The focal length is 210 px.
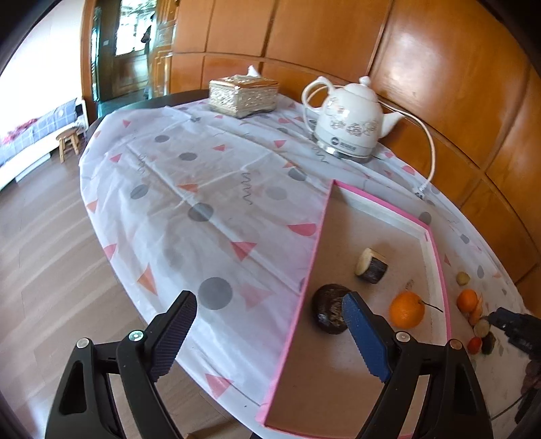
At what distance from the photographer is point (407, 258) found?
0.25 m

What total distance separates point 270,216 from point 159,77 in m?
2.47

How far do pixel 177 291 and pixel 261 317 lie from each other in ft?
0.27

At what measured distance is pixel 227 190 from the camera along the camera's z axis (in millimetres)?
268

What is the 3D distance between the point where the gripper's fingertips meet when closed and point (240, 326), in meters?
0.06

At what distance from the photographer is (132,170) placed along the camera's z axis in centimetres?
26.3

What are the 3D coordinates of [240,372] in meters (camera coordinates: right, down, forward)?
(-0.024, 0.114, 0.144)

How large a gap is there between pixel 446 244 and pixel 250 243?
38.7 centimetres

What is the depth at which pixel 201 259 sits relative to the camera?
19.3 cm

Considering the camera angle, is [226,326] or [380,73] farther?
[380,73]

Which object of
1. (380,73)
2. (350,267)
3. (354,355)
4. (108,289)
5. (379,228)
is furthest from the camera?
(108,289)

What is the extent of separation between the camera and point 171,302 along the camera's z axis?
173 millimetres

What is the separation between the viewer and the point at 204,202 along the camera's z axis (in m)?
0.24

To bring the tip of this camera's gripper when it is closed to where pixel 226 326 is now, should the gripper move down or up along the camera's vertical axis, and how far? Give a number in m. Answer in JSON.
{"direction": "down", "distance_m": 0.041}

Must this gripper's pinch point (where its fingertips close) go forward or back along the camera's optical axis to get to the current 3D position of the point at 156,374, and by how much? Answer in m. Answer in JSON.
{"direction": "back", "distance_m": 0.077}

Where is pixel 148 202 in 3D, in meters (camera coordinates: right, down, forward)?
(-0.150, -0.041, 0.227)

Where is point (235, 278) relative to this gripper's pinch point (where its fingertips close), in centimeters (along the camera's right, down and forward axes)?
(-3.1, 0.5, 5.7)

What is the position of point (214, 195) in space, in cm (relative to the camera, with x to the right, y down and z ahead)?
(-7.0, -5.2, 25.7)

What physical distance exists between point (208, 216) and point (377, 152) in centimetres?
46.3

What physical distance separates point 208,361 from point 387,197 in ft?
1.20

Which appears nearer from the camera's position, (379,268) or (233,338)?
(233,338)

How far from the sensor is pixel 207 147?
34.1cm

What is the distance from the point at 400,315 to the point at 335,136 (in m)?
0.36

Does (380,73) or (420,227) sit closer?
(420,227)

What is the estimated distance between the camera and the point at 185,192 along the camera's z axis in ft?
0.82

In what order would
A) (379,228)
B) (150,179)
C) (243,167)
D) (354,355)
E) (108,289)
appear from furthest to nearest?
(108,289) → (243,167) → (379,228) → (150,179) → (354,355)

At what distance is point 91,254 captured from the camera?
67.4 centimetres
